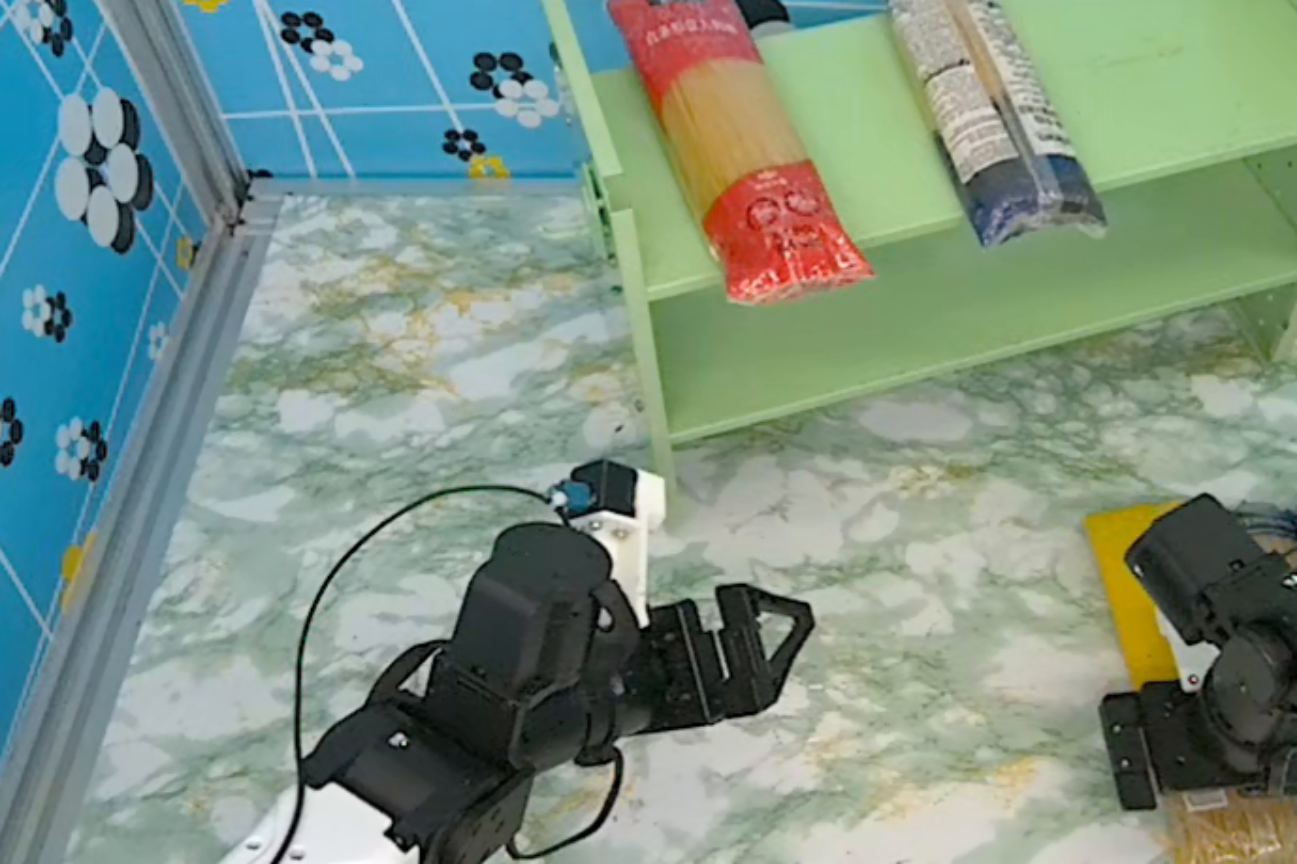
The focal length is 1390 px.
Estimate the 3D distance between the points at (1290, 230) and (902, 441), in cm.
32.8
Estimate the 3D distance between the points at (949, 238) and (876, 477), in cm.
26.8
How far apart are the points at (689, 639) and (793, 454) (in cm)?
34.5
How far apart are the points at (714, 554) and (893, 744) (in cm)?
18.7
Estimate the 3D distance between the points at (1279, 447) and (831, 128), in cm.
44.7
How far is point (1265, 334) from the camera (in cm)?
110.5
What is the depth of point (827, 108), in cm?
89.2
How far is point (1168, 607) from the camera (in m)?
0.767
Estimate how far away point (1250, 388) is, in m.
1.092
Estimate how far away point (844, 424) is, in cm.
106.8
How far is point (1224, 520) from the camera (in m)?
0.755
